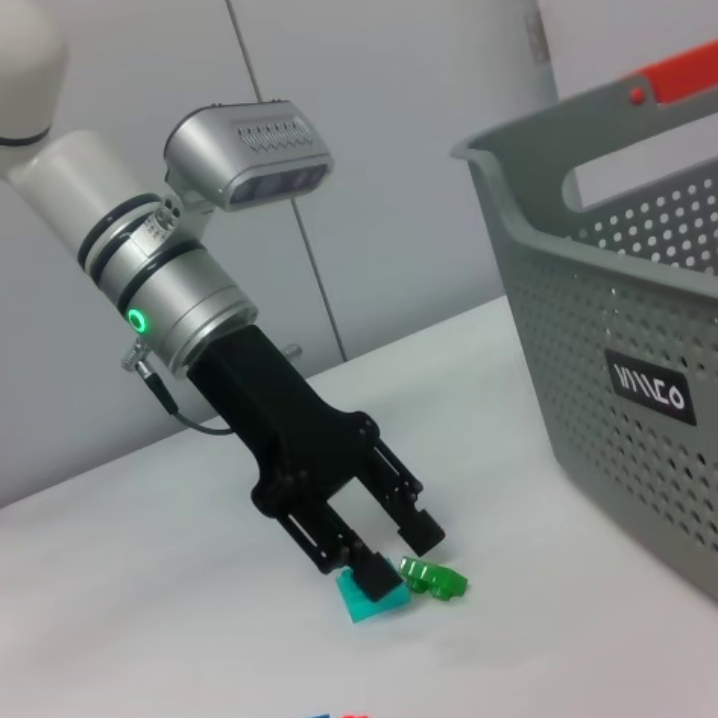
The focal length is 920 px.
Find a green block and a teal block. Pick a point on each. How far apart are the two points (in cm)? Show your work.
Green block: at (434, 579), depth ≈ 46.6 cm
Teal block: at (369, 609), depth ≈ 47.5 cm
Gap across the image ≈ 3.7 cm
Depth gap = 47.5 - 46.6 = 0.9 cm
Distance = √(gap across the image² + depth gap²) = √(3.7² + 0.9²) = 3.8 cm
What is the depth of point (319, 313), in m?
0.867
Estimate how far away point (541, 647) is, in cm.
41.2
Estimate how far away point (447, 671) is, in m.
0.418
